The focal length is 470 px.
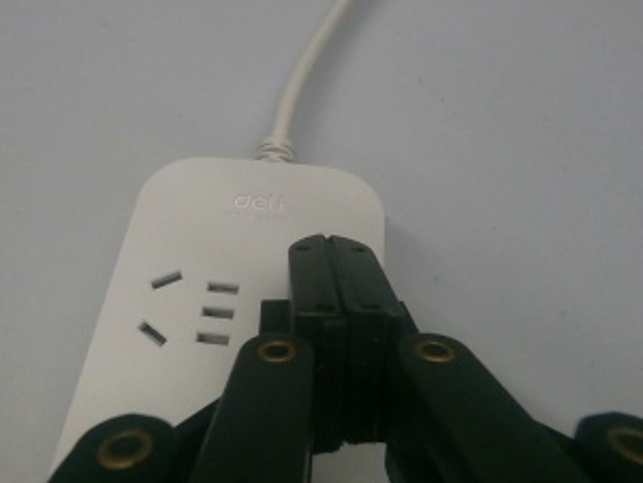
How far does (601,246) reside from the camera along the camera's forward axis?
16.5 centimetres

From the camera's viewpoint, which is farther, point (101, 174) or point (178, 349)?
point (101, 174)

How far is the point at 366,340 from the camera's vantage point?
3.00 inches

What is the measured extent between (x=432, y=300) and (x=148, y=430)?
10.9cm

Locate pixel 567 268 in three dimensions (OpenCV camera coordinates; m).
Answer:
(0.080, 0.009, 0.160)

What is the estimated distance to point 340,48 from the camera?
0.207m

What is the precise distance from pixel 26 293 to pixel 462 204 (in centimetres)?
15.0

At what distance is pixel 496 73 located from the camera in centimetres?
20.4

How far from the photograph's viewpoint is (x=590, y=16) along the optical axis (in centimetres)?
22.6

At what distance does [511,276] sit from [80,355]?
0.138 metres

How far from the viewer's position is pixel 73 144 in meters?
0.170

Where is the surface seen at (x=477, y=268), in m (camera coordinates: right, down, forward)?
(0.050, 0.009, 0.157)

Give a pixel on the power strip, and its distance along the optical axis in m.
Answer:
(197, 238), 0.121 m

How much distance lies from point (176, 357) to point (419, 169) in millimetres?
113

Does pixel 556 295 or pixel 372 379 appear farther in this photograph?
pixel 556 295

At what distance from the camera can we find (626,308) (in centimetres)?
15.4

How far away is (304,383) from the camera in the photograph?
6.4 cm
